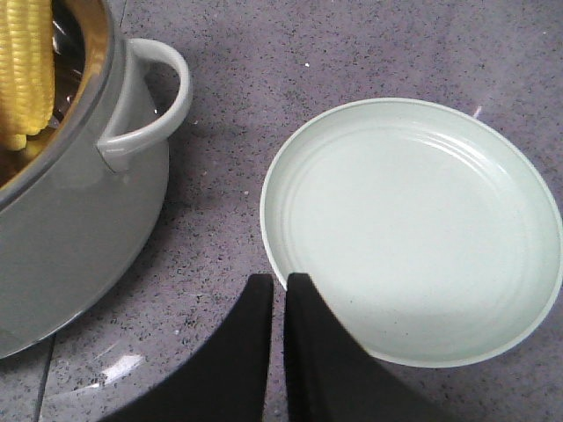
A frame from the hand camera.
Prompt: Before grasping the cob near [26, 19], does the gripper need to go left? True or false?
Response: true

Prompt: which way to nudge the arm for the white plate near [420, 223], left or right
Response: right

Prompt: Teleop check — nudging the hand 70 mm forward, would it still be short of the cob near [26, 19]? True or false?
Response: true

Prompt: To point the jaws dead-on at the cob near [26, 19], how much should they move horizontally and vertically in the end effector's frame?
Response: In the gripper's frame, pointing the fingers straight at the cob near [26, 19] calls for a shift of 13.7 cm to the left and 7.6 cm up.

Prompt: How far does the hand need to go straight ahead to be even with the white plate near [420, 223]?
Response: 18.3 cm along the approach axis.

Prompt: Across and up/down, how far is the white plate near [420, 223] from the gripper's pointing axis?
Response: The gripper should go 10.1 cm to the right and 5.8 cm down.

